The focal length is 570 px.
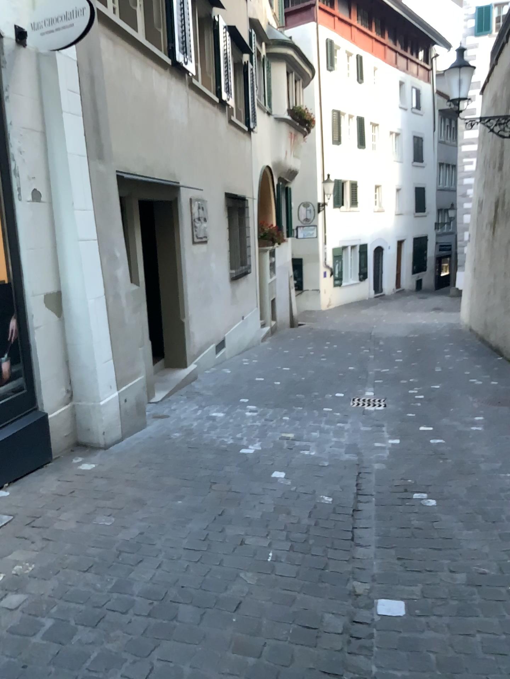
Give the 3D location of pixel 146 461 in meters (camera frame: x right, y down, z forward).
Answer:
(-0.72, 0.86, 3.80)

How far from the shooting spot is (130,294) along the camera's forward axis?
4.89m

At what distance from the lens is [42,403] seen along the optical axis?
3744mm

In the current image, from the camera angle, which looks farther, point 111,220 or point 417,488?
point 111,220

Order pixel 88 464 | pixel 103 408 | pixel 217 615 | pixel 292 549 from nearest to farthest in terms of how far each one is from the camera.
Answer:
pixel 217 615 → pixel 292 549 → pixel 88 464 → pixel 103 408

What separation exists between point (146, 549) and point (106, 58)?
161 inches

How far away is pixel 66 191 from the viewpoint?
383 centimetres

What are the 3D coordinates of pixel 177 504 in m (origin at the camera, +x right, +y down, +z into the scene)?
(-0.41, 0.93, 3.10)

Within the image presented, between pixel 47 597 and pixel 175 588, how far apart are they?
0.48m

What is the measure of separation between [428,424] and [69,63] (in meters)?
3.87

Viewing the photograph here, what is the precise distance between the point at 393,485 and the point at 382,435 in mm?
1133

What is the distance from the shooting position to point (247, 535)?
9.05 ft

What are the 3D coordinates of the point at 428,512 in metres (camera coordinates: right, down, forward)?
(0.93, 0.97, 3.07)

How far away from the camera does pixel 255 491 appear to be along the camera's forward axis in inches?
132

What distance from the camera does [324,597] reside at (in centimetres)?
226

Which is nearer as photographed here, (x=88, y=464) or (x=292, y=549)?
(x=292, y=549)

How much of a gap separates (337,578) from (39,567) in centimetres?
125

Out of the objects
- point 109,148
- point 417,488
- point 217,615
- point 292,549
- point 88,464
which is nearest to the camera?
point 217,615

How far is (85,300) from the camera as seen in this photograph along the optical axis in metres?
4.00

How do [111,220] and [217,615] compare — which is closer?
[217,615]

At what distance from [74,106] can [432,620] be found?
360 cm

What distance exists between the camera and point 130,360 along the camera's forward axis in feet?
15.6

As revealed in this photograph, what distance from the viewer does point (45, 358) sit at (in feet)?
12.5
